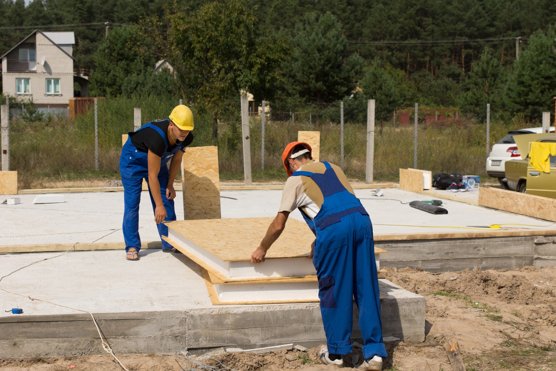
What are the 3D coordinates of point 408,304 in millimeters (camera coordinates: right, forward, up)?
(1096, 4465, -998)

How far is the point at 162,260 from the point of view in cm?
578

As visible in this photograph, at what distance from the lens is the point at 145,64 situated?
147ft

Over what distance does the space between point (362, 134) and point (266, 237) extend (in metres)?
14.1

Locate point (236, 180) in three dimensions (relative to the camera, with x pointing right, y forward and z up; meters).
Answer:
(-1.14, 14.85, 0.13)

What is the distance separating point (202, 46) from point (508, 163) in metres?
11.3

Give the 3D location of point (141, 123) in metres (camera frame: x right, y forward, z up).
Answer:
(-3.85, 14.98, 1.75)

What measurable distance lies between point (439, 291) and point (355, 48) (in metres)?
61.2

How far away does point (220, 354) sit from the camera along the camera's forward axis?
409cm

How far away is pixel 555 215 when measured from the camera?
8.12m

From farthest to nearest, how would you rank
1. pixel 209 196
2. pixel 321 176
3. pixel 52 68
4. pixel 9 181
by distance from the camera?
1. pixel 52 68
2. pixel 9 181
3. pixel 209 196
4. pixel 321 176

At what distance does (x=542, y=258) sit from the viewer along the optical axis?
714 centimetres

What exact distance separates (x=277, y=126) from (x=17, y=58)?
42485 millimetres

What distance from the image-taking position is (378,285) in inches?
158

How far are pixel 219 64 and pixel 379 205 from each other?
1063 centimetres

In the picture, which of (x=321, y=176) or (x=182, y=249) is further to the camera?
(x=182, y=249)

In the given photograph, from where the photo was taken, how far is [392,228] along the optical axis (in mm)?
7527

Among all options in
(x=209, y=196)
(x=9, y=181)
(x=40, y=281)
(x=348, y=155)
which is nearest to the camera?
(x=40, y=281)

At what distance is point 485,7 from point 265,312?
70.2 meters

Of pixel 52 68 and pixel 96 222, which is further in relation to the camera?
pixel 52 68

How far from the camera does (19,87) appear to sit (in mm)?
49719

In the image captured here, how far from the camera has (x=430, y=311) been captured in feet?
17.3

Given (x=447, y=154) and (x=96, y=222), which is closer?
(x=96, y=222)
